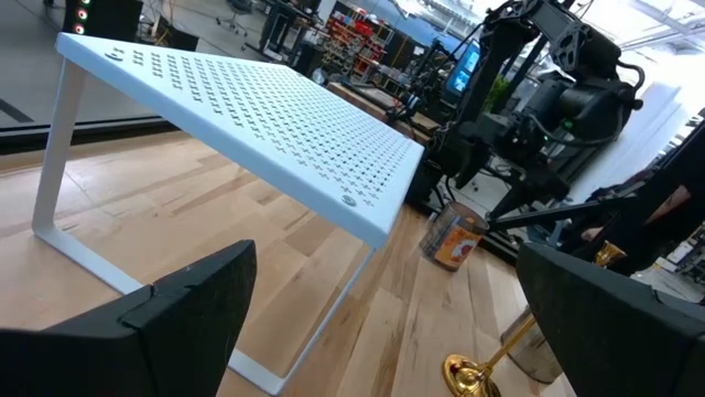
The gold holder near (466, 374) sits thirty centimetres from the gripper's fingertips.
